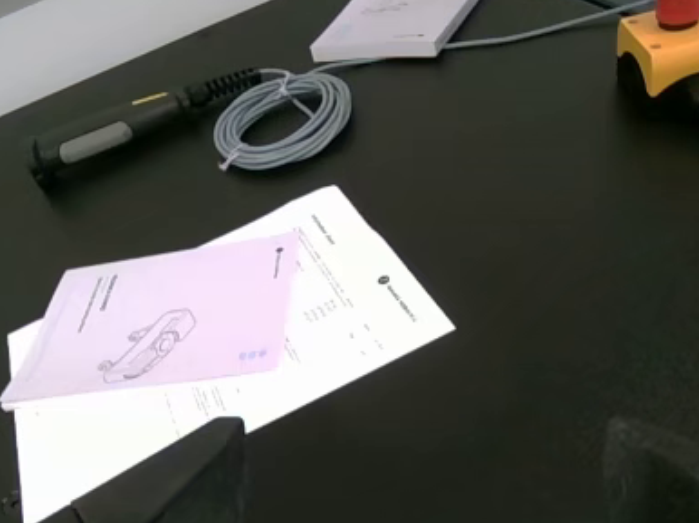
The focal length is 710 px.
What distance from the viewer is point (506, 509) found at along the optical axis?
35.3 cm

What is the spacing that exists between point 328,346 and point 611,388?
7.15 inches

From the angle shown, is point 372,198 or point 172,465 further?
point 372,198

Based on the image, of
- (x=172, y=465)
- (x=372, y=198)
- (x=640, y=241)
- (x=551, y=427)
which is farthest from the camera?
(x=372, y=198)

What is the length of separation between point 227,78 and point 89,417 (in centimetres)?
44.9

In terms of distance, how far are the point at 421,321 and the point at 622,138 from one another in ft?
0.795

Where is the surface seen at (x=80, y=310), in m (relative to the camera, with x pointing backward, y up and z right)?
(-0.571, -0.040, -0.217)

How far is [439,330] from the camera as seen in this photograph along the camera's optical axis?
1.512 feet

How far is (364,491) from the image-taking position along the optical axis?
15.01 inches

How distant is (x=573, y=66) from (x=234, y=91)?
35.5cm

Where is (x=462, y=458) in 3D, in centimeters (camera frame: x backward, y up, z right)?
(-38.2, -10.9, 6.3)

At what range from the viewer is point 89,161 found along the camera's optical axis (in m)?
0.773

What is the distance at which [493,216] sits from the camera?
0.538 metres

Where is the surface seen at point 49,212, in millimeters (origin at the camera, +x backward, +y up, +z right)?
(-709, 48, -297)

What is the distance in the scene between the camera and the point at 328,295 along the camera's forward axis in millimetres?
511

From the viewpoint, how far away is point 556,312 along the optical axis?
1.472 feet

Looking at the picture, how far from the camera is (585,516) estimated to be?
1.111ft

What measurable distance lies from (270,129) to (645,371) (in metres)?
0.452

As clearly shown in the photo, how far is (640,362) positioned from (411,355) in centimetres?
13.7

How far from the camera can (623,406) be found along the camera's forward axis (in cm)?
38.3

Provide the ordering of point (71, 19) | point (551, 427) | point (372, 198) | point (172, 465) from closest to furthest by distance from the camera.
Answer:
point (172, 465), point (551, 427), point (372, 198), point (71, 19)

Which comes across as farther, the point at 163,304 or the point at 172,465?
the point at 163,304

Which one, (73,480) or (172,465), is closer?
(172,465)
